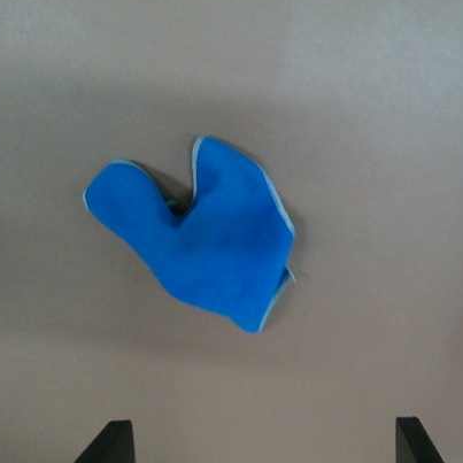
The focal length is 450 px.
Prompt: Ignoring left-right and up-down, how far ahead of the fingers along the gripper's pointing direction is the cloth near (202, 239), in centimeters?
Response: 27.5 centimeters along the approach axis.

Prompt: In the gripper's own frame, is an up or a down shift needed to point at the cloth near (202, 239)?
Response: It's up in the gripper's frame.

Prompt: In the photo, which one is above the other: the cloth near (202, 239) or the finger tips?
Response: In the photo, the cloth near (202, 239) is above the finger tips.

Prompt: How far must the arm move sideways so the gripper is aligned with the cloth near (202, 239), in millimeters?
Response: Close to 78 millimeters left.

